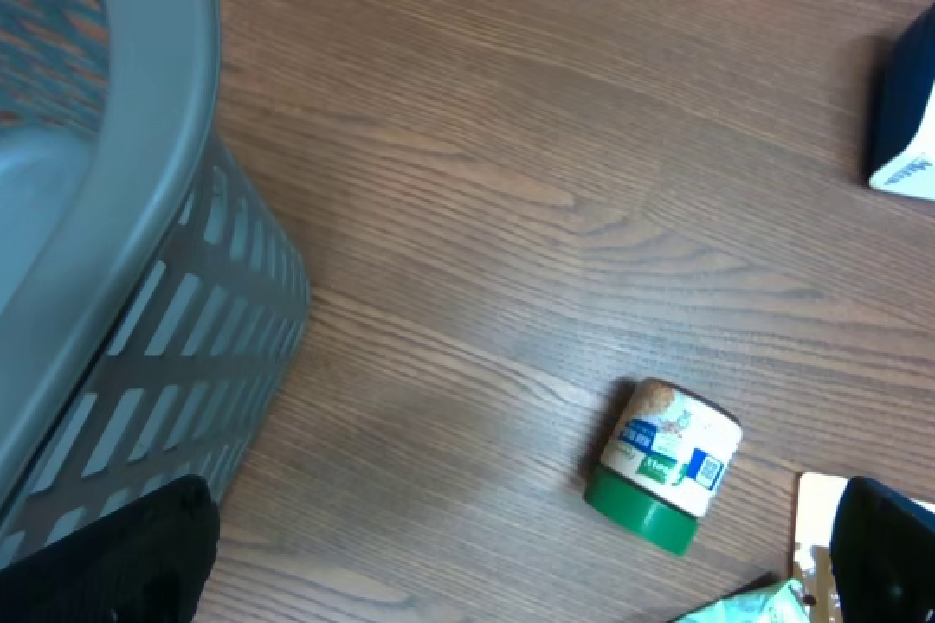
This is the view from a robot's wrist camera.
Operator: sideways and vertical correction to aim the gripper at the grey slatted plastic basket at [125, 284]?
(A) right by 6.6 centimeters, up by 3.3 centimeters
(B) right by 6.6 centimeters, down by 3.3 centimeters
(C) left by 6.6 centimeters, up by 3.3 centimeters
(D) left by 6.6 centimeters, down by 3.3 centimeters
Robot: C
Operator: State whether the jar appears left or right of the gripper.
(A) left
(B) right
Robot: B
Operator: What's the z-distance of the grey slatted plastic basket from the camera?
(A) 9.9 centimeters
(B) 36.6 centimeters
(C) 19.0 centimeters
Robot: A
Operator: Along the gripper's pointing direction, how far is the fingertip plane from the jar?
(A) 39.2 centimeters
(B) 16.7 centimeters
(C) 25.6 centimeters
(D) 60.0 centimeters
Robot: B
